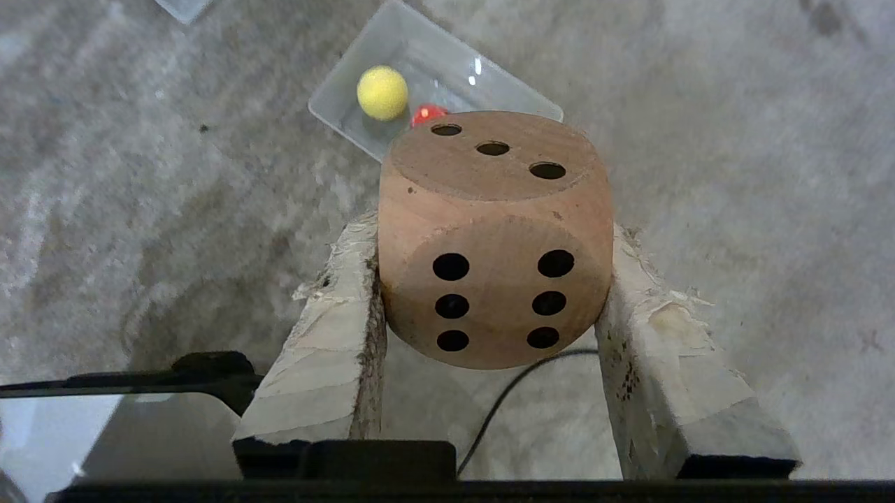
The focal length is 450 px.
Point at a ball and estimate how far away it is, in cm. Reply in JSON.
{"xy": [380, 84], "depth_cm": 56.1}
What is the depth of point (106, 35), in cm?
65.9
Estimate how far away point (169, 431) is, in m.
0.35
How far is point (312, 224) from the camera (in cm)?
61.3
